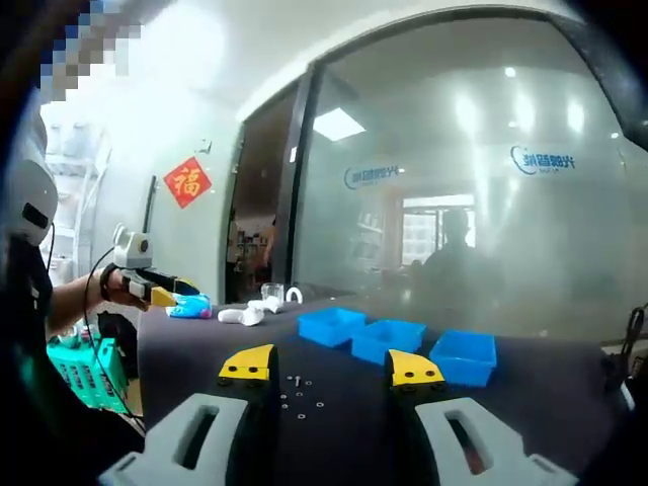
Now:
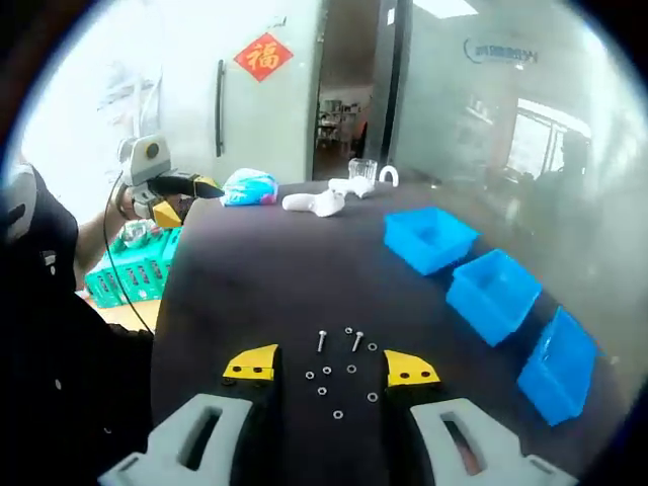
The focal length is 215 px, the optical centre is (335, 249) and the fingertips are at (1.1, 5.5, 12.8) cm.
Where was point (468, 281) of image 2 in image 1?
[367, 339]
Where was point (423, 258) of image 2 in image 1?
[330, 336]
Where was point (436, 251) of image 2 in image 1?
[339, 328]
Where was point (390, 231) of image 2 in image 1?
[302, 325]
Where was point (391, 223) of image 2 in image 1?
[302, 320]
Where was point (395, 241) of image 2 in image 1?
[307, 331]
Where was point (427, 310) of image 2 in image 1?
[342, 367]
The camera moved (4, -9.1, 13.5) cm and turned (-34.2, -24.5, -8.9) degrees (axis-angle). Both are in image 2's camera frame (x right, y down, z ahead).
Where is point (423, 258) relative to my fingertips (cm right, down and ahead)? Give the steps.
Same point in image 1: (330, 336)
Lens distortion: too large to triangulate
Depth by eye ≈ 31.4 cm
Right of the camera ≈ 13.6 cm
Down from the camera ≈ 1.4 cm
From the fingertips = (right, down, depth) − fingertips = (13.6, 1.4, 31.4) − (1.1, 5.5, 12.8) = (12.5, -4.1, 18.6) cm
Would the fingertips close on that exact spot? no
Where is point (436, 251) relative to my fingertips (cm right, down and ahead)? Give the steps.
Same point in image 1: (339, 328)
Lens distortion: too large to triangulate
Depth by eye ≈ 29.8 cm
Right of the camera ≈ 15.2 cm
Down from the camera ≈ 0.3 cm
From the fingertips = (right, down, depth) − fingertips = (15.2, 0.3, 29.8) − (1.1, 5.5, 12.8) = (14.1, -5.2, 17.0) cm
Would the fingertips close on that exact spot? no
